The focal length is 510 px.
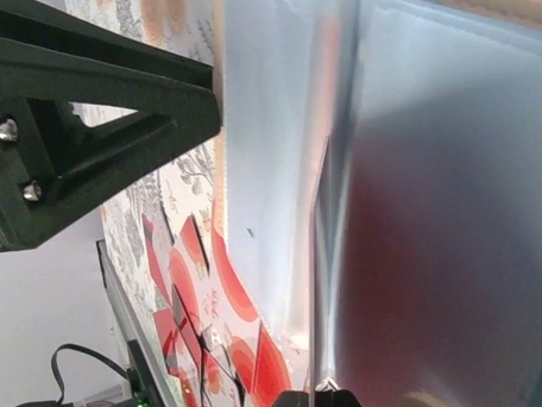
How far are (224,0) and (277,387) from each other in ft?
0.449

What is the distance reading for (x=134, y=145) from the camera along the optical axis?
0.581 feet

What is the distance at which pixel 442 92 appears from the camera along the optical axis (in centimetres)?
8.3

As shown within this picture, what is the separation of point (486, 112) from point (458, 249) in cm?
2.4

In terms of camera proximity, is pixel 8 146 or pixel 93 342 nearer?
pixel 8 146

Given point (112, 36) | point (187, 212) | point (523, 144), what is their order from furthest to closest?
point (187, 212), point (112, 36), point (523, 144)

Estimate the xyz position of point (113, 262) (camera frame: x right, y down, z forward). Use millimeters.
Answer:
(-191, 73, 636)

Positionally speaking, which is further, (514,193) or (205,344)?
(205,344)

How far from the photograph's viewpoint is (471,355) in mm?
87

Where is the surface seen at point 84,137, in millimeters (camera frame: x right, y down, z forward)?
(-67, -24, 192)

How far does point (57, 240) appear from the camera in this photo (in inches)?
28.16

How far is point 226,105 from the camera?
0.531ft

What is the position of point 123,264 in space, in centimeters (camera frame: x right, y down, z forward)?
(-15.9, 6.7, 56.4)

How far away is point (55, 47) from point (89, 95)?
36 millimetres

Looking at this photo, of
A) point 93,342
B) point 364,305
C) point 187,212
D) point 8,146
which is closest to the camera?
point 364,305

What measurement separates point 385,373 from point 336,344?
19mm

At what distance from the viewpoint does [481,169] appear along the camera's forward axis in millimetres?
78

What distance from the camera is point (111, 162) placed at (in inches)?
6.94

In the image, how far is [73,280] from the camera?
74.8 centimetres

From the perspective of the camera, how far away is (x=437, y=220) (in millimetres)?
89

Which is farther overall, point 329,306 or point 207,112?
point 207,112

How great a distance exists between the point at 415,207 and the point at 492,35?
0.109 feet

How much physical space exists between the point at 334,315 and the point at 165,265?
23.2 centimetres
